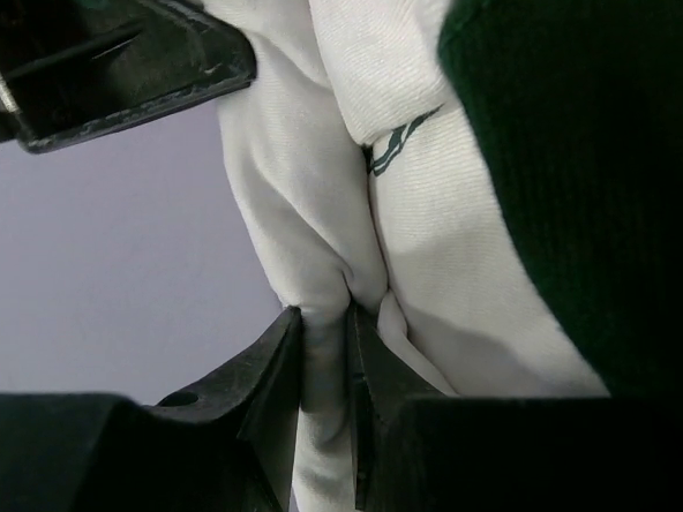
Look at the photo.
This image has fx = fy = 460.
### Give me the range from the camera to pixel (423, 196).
The depth is 9.6 centimetres.

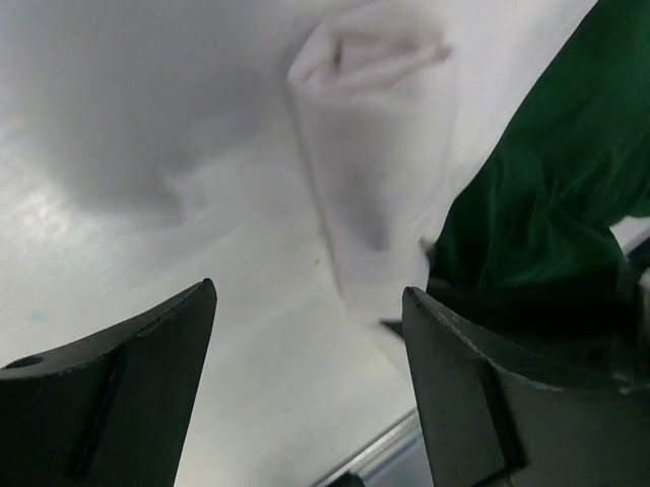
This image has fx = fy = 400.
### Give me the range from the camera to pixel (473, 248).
The depth is 25.4 centimetres.

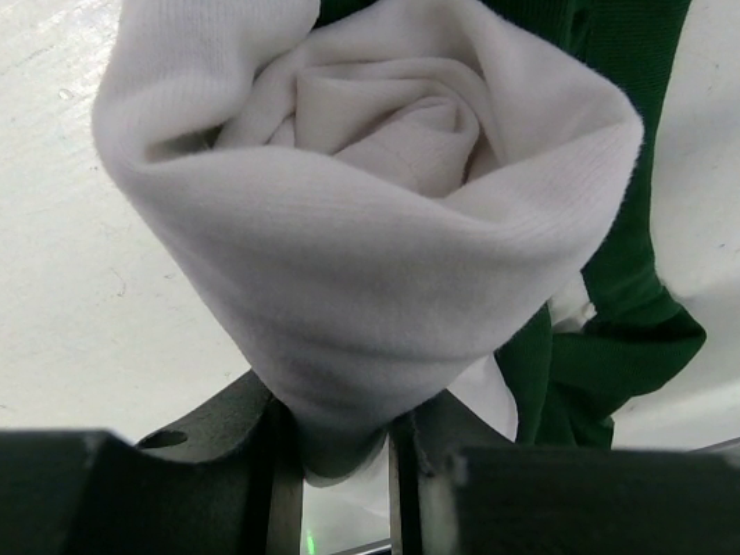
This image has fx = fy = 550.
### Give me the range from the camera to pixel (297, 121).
The depth is 10.1 centimetres.

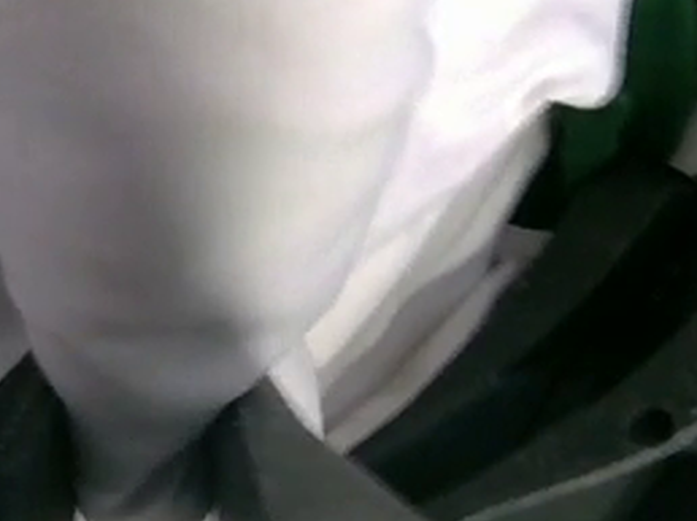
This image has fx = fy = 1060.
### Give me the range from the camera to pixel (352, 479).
The depth is 9.5 centimetres.

